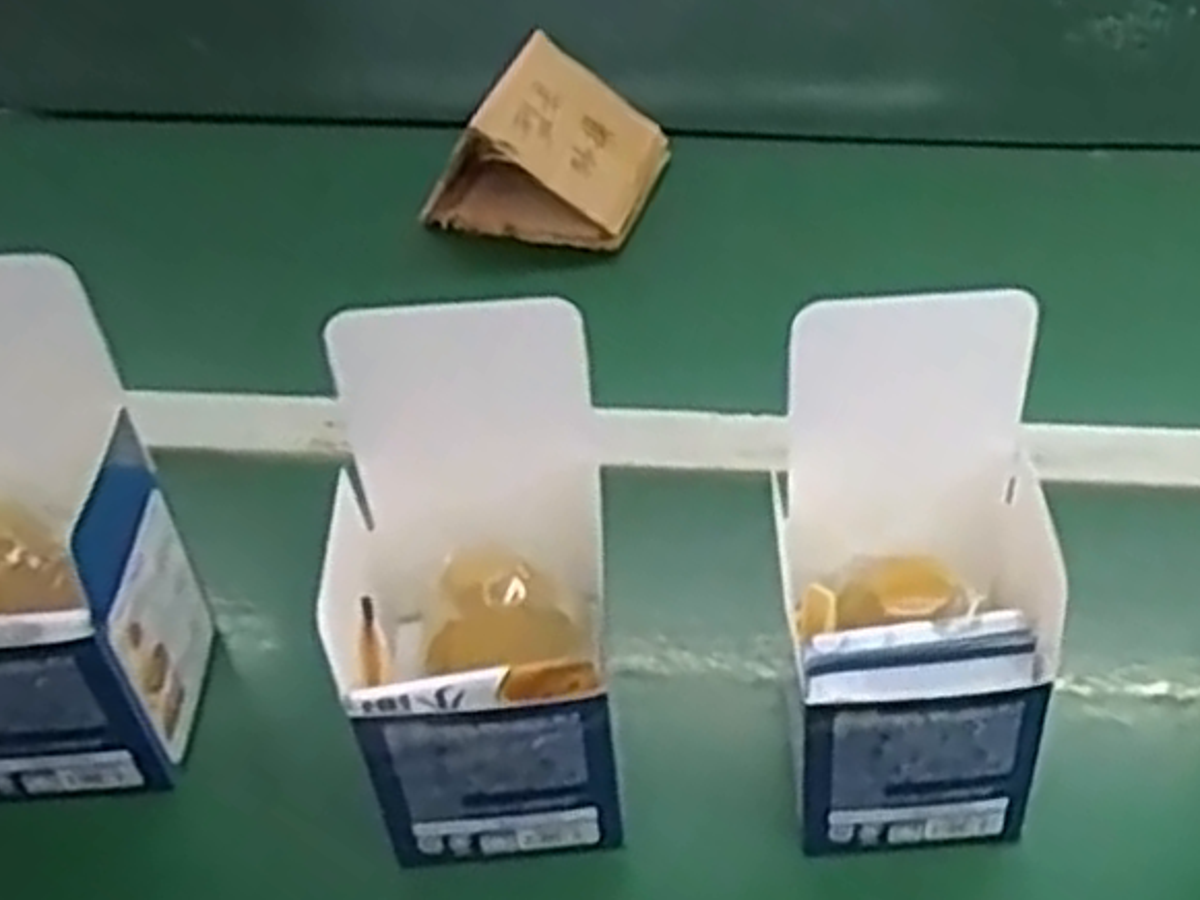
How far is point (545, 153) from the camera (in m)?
0.755
